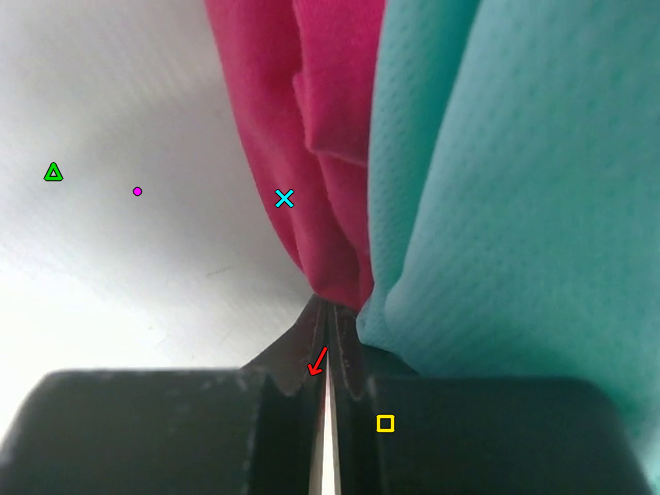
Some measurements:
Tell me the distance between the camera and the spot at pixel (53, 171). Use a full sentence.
The z-distance from the camera to the spot at pixel (53, 171) is 11.5 centimeters.
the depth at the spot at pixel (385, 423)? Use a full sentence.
The spot at pixel (385, 423) is at a depth of 3.1 centimeters.
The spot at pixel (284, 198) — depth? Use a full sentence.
From the viewpoint of this photo, the spot at pixel (284, 198) is 10.7 centimeters away.
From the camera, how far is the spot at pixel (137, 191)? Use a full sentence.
The spot at pixel (137, 191) appears at a camera distance of 12.0 centimeters.
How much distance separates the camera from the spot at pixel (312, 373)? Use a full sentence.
The spot at pixel (312, 373) has a depth from the camera of 7.8 centimeters.
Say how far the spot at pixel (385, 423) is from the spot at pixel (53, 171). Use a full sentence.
The Euclidean distance from the spot at pixel (385, 423) to the spot at pixel (53, 171) measures 12.5 centimeters.
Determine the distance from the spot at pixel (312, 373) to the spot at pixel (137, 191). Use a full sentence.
A string stretched from the spot at pixel (312, 373) to the spot at pixel (137, 191) would measure 8.0 centimeters.
